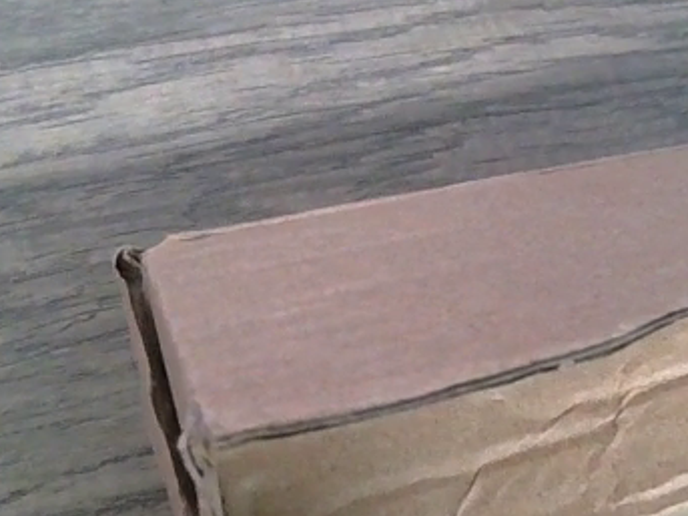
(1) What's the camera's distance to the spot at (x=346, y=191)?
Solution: About 20.7 cm.
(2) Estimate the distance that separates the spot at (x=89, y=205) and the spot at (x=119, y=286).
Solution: About 2.2 cm.
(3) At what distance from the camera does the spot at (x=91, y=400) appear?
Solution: About 17.4 cm.
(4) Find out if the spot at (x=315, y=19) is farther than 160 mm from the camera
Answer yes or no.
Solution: Yes.
